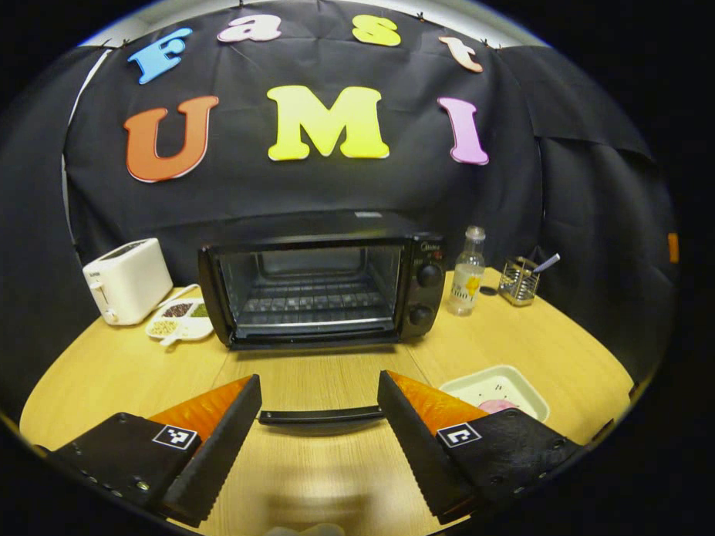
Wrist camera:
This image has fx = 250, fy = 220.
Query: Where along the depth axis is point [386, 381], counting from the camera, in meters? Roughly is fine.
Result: around 0.13 meters
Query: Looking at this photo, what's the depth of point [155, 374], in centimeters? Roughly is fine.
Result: around 24 centimeters
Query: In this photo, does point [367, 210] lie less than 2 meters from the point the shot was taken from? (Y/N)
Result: Y
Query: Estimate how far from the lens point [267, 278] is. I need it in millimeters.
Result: around 466 millimeters
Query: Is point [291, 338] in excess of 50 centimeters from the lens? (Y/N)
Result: N
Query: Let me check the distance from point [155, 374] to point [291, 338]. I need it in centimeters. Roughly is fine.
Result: around 23 centimeters
